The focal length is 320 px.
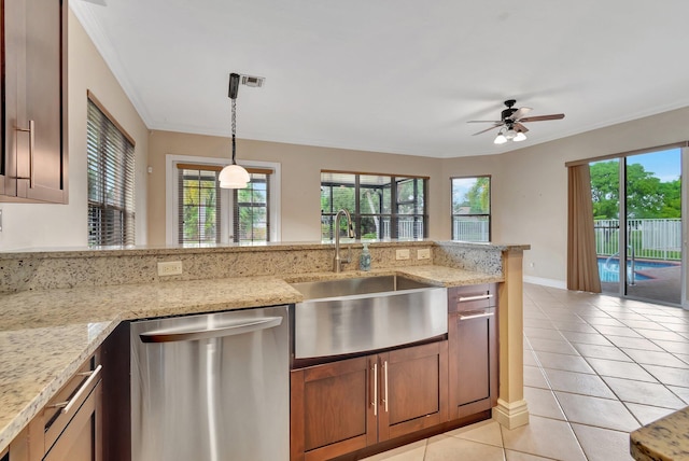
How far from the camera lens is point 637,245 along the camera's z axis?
4.85m

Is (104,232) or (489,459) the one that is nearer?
(489,459)

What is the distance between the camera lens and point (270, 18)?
2.45 m

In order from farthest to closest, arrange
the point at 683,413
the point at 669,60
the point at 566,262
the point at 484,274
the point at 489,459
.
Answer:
the point at 566,262, the point at 669,60, the point at 484,274, the point at 489,459, the point at 683,413

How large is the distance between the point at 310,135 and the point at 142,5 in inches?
134

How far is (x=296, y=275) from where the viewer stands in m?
2.04

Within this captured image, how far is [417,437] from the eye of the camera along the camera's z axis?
186 centimetres

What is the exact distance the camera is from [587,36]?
2686 millimetres

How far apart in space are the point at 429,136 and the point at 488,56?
2770 millimetres

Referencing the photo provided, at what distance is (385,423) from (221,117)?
4.45m

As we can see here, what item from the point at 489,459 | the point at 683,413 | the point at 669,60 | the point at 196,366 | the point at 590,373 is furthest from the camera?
the point at 669,60

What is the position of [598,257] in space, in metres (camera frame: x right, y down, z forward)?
(4.16, 0.45, 5.28)

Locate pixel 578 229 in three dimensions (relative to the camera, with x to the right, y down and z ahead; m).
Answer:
(3.92, -0.01, 5.38)

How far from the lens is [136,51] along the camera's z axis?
286 cm

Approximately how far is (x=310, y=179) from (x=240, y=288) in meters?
4.40

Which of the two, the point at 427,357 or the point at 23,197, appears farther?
the point at 427,357

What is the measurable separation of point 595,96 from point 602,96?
8 centimetres

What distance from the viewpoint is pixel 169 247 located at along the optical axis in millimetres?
1826

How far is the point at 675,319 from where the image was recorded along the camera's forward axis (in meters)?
3.85

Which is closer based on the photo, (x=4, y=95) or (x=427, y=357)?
(x=4, y=95)

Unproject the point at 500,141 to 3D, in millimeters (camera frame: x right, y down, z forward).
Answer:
(2102, -1200, 4348)

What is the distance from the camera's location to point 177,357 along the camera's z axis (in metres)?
1.25

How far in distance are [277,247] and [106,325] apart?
1.07 meters
